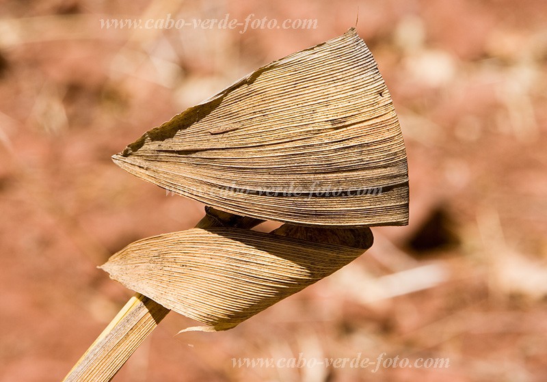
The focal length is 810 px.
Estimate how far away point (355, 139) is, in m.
0.22
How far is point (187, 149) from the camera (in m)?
0.23
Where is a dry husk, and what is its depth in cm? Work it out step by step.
Pixel: (289, 143)
Opposite edges: (115, 158), (400, 133)
Size in pixels = sqrt((400 - 115)^2 + (158 - 133)^2) = 286 px
Physical size: about 8.0 cm
Distance = focal length * physical size / size in pixels = 810 * 8.0 / 286 = 22.7 cm
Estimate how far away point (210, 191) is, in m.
0.23
